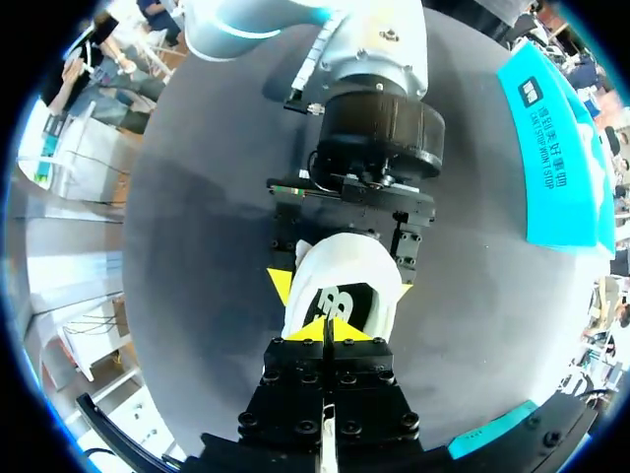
Ranking the insole @ (340,301) and pixel (207,310) by depth, the farther comes out as pixel (207,310).
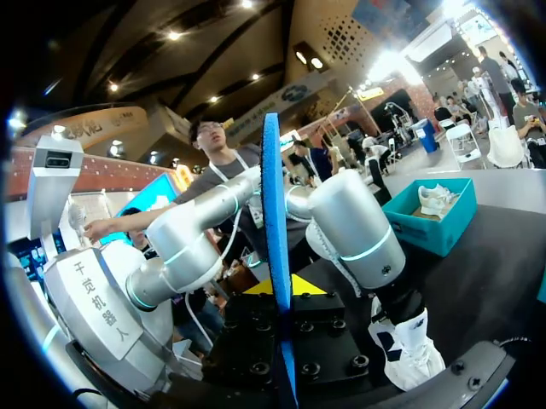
Ranking pixel (425,128) and pixel (357,107) by depth, the farther comes out as pixel (357,107).
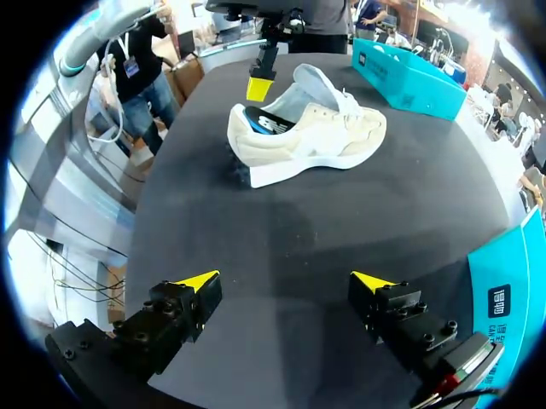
Ranking pixel (193,274) and pixel (285,61) by depth, the farther comes out as pixel (285,61).
